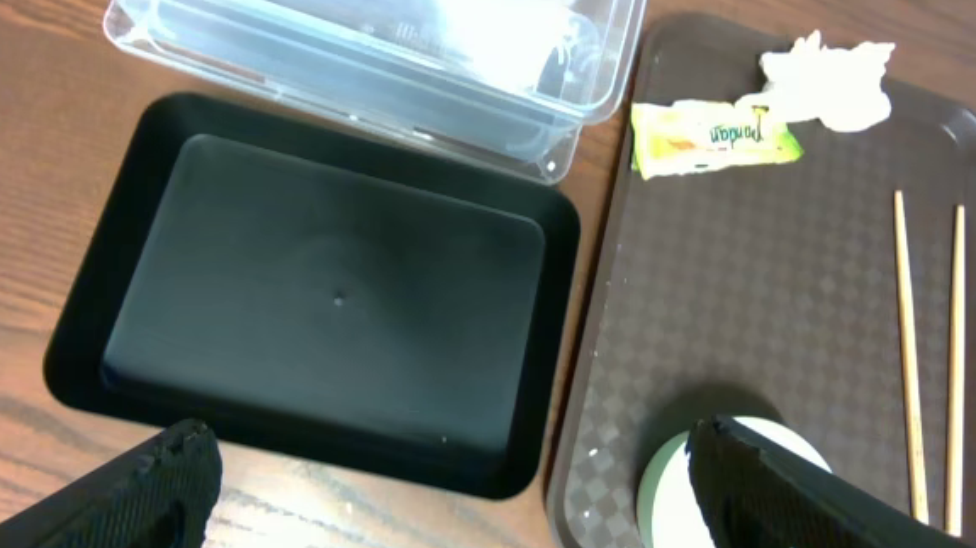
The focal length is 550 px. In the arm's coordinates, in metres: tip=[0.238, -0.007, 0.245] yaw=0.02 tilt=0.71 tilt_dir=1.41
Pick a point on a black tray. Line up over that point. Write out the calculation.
Black tray: at (316, 304)
Spot straight below the gripper: (384, 405)
Offset right in the picture ≈ -0.044 m
Offset up in the picture ≈ 0.061 m
Picture right, in the arm's axes = (cos(yaw), sin(yaw)) = (cos(0.02), sin(0.02)) = (1.000, 0.020)
Picture up, in the arm's axes = (-sin(yaw), cos(yaw)) = (-0.020, 1.000)
Move = offset right × picture right + offset up × picture up = -0.044 × (1.000, 0.020) + 0.061 × (-0.020, 1.000) = (-0.045, 0.060) m
New position = tip + move = (0.238, -0.007) + (-0.045, 0.060) = (0.193, 0.053) m
Distance to move = √((-0.045)² + 0.060²) = 0.075 m
Lined up before the move (within 0.02 m)? 0.075 ≥ 0.02, so no
